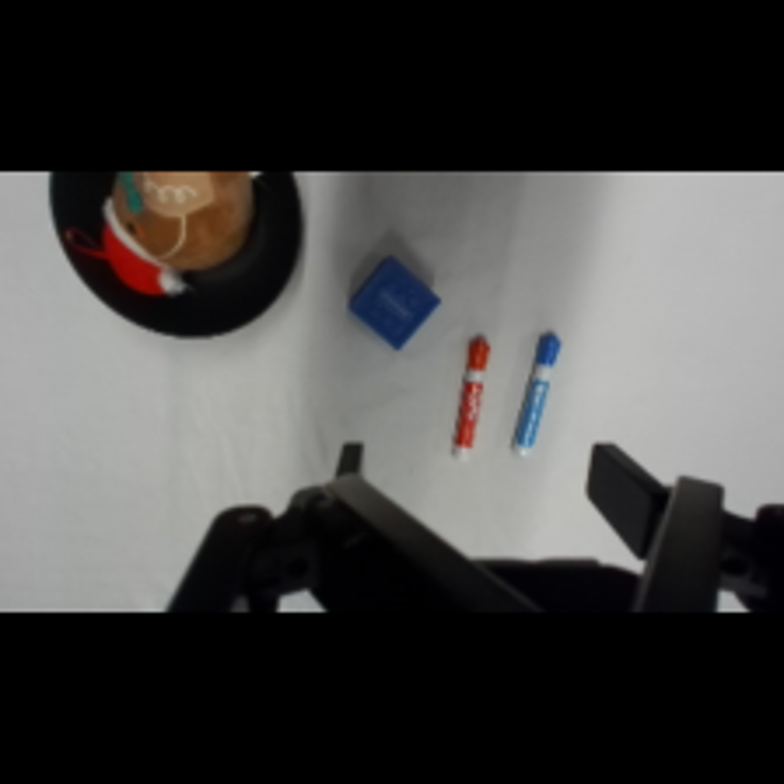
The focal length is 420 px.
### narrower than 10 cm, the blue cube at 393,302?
Yes.

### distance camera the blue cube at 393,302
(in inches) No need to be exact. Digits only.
14

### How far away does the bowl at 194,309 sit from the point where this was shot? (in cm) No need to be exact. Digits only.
35

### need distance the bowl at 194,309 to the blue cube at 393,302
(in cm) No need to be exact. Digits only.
17

